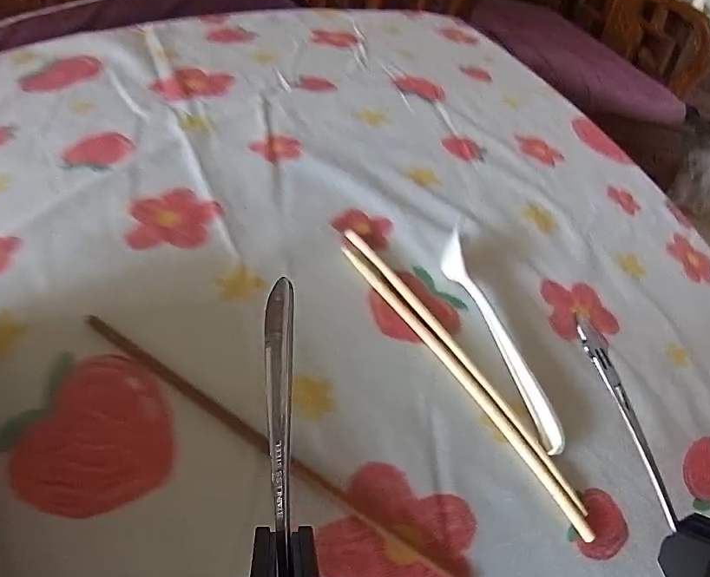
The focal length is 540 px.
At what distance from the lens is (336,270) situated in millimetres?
285

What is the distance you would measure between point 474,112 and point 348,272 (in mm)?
249

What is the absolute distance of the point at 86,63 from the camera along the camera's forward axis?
0.431 m

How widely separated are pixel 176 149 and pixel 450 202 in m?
0.183

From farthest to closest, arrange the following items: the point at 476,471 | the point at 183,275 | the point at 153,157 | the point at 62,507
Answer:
the point at 153,157, the point at 183,275, the point at 476,471, the point at 62,507

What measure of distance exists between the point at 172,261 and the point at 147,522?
140 millimetres

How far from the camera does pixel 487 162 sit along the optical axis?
0.393 meters

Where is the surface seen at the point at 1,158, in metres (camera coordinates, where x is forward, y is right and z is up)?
(0.322, -0.248, 0.110)

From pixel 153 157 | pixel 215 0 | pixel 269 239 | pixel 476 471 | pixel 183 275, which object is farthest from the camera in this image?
pixel 215 0

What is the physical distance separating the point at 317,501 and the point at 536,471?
0.333 feet

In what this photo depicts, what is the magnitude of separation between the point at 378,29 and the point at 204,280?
1.410ft

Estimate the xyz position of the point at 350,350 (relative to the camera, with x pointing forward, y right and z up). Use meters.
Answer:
(0.251, -0.002, -0.029)

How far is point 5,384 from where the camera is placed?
8.11 inches

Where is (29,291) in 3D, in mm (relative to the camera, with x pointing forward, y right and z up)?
(244, -169, 6)

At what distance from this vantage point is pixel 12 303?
0.781ft

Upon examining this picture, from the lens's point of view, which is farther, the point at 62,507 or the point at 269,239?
the point at 269,239

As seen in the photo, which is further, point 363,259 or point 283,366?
point 363,259

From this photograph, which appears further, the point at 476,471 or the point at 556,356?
the point at 556,356

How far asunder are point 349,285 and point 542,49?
851 millimetres

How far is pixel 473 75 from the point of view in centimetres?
51.2

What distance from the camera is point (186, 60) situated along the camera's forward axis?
0.445m

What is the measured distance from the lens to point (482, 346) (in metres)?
0.268

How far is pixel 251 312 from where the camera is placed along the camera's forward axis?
25.6cm
